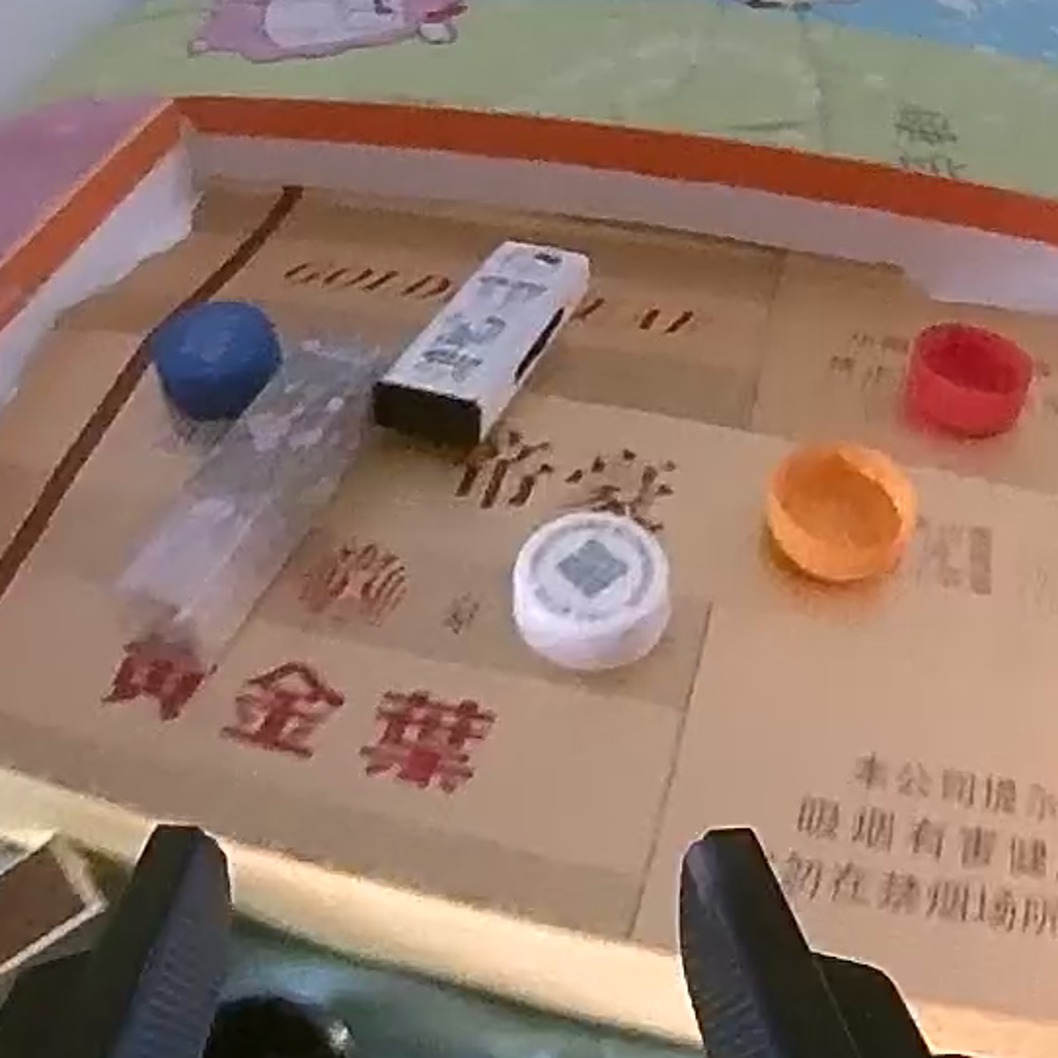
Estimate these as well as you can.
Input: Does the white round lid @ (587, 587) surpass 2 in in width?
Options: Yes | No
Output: No
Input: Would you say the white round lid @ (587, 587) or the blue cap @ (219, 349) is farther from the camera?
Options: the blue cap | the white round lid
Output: the blue cap
